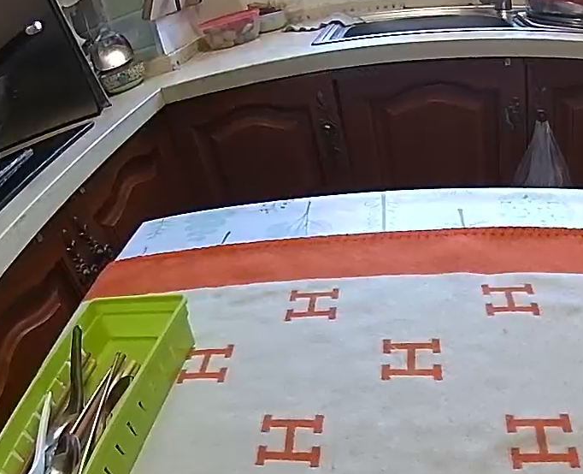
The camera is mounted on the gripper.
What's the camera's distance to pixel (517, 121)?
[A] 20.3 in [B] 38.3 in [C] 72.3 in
[B] 38.3 in

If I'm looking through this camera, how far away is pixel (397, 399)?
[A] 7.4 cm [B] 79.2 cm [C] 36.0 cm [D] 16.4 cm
[C] 36.0 cm

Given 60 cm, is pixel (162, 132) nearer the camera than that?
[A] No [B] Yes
[A] No

